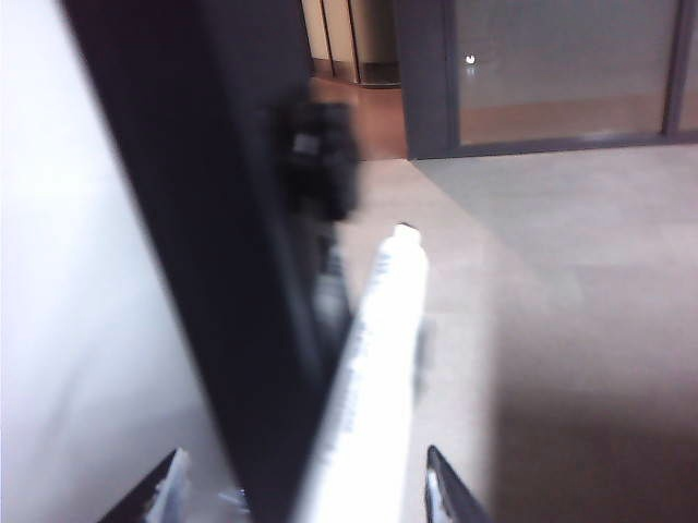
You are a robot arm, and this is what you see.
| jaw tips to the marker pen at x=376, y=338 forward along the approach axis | 1.1 in |
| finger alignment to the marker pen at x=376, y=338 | Right: 0.5 in, then up: 0.2 in |
